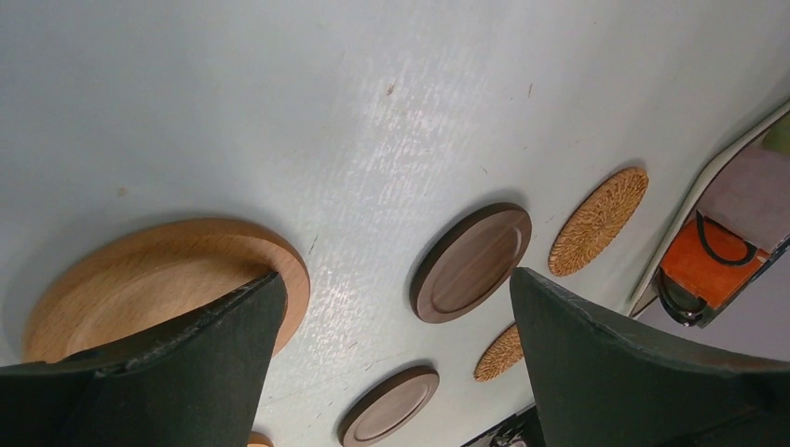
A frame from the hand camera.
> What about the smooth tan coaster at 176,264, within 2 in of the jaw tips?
no
